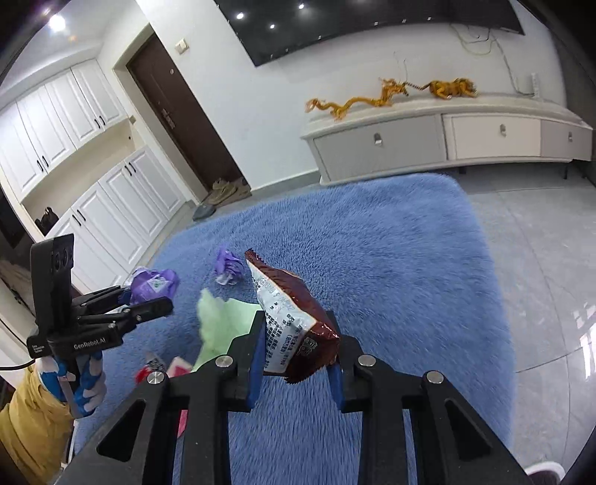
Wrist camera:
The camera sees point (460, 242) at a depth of 16.7 cm.
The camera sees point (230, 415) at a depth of 15.4 cm.
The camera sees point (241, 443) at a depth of 13.2 cm.
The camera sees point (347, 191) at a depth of 28.9 cm.
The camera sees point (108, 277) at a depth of 144.2 cm.
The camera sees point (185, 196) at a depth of 225.7 cm.
